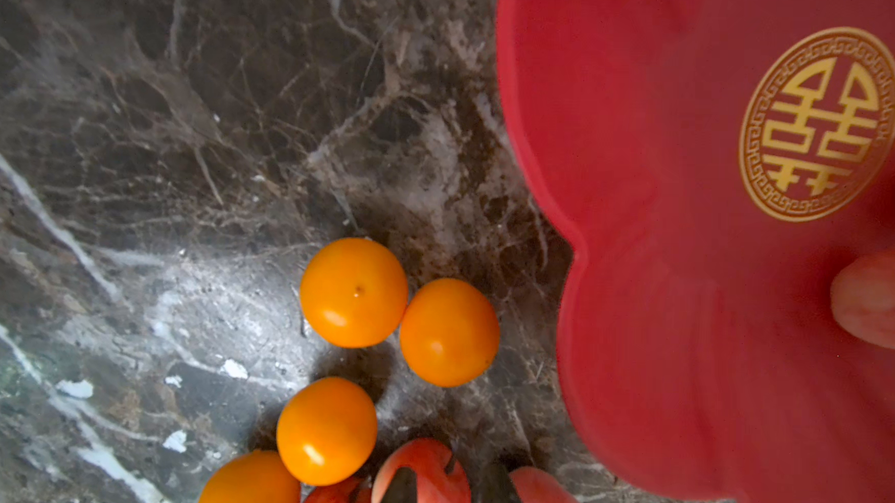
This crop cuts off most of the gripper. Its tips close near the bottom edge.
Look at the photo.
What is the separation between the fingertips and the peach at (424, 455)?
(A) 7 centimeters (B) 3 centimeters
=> B
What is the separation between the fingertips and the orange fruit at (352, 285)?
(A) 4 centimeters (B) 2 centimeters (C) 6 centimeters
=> C
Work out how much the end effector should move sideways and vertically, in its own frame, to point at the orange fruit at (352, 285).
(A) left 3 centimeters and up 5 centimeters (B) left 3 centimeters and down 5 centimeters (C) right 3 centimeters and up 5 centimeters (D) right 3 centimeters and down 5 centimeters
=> A
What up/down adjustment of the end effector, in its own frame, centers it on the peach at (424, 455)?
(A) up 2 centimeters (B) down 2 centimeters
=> B
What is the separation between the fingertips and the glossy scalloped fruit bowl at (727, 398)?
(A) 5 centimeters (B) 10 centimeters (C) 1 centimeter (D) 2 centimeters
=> B
